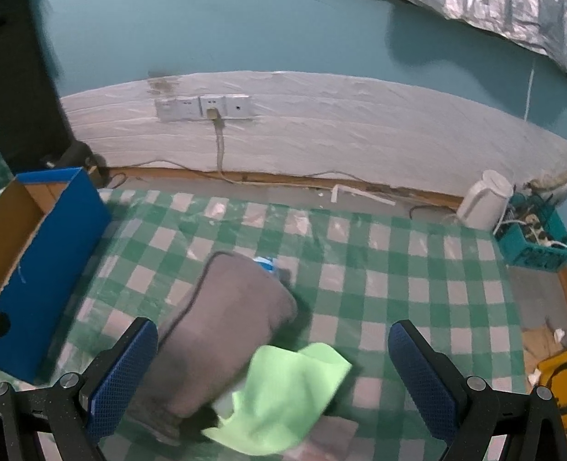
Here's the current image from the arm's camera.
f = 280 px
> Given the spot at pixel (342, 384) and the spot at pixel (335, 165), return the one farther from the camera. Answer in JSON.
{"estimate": "spot at pixel (335, 165)"}
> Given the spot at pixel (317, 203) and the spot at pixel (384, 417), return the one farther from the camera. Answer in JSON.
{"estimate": "spot at pixel (317, 203)"}
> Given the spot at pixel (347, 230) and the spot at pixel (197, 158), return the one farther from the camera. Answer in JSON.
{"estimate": "spot at pixel (197, 158)"}
